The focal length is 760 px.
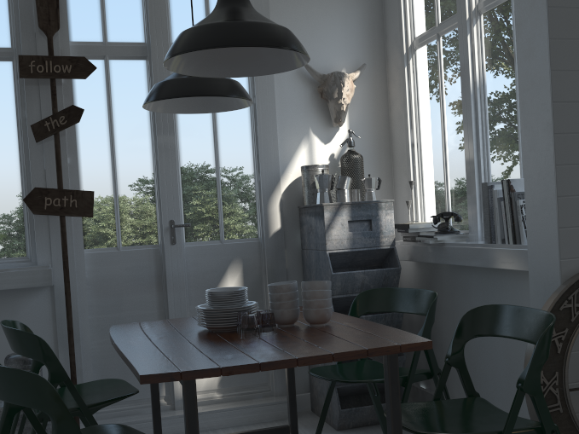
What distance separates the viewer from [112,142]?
5323 mm

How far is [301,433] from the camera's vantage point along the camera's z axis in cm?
499

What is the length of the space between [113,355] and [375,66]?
9.41 ft

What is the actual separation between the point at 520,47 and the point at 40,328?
3520 mm

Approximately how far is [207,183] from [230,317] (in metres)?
2.13

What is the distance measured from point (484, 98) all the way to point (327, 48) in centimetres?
156

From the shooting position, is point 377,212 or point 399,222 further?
point 399,222

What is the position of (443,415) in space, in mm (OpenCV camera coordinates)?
(644, 830, 3102)

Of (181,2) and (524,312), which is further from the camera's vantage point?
(181,2)

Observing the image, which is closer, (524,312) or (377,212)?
(524,312)

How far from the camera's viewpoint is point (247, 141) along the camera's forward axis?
18.3ft

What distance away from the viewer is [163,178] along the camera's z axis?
211 inches

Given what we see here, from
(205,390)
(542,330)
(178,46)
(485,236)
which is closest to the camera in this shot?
(542,330)

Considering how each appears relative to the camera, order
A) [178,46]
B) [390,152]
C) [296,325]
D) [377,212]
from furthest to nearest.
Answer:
[390,152], [377,212], [296,325], [178,46]

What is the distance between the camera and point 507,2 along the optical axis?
168 inches

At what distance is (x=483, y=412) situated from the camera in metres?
3.14

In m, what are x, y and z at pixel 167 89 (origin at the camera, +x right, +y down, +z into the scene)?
(-0.68, -0.71, 4.29)

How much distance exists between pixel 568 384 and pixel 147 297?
3.04m

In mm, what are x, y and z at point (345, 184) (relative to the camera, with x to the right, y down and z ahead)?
(393, -225, 5262)

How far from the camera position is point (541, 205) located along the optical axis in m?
3.63

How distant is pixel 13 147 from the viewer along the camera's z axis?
5175mm

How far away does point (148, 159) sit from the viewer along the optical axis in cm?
540

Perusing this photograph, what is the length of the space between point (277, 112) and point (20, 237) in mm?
1981
